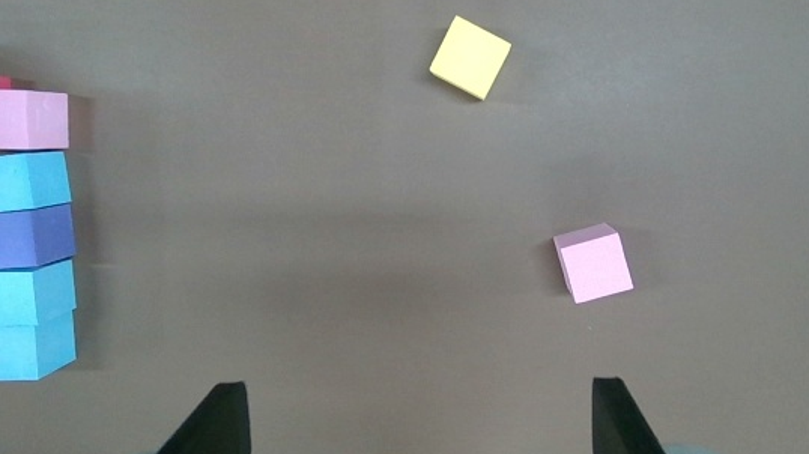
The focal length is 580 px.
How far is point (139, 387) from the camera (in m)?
0.687
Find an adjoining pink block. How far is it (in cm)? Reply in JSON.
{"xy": [591, 254], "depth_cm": 58.3}
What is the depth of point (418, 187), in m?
0.648
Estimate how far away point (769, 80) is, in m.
0.618
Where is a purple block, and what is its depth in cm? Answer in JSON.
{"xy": [20, 239], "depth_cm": 61.3}
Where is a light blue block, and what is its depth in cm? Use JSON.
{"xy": [20, 296], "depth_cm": 61.6}
